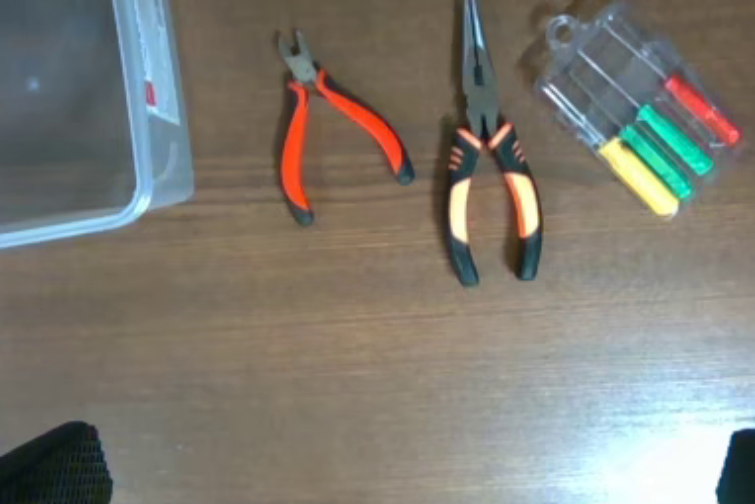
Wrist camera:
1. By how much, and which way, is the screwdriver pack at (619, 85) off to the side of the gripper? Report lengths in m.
right: 0.120 m
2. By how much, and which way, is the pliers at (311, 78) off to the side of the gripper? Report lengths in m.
left: 0.062 m
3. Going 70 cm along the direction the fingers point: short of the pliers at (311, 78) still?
no
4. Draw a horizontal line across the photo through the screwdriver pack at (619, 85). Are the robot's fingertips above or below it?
below
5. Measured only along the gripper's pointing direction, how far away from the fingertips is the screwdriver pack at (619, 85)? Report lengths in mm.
308 mm
